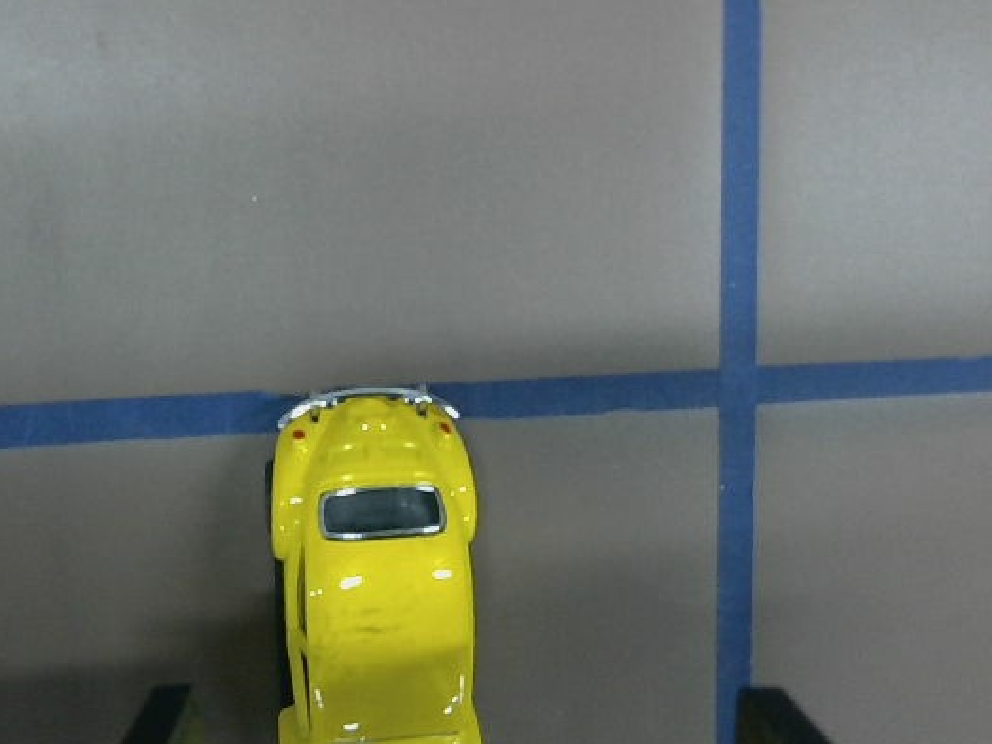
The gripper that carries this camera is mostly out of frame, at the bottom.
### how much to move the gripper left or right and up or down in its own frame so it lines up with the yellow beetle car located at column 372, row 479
left 1.6 centimetres; up 3.8 centimetres

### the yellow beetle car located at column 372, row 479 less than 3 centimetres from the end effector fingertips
no

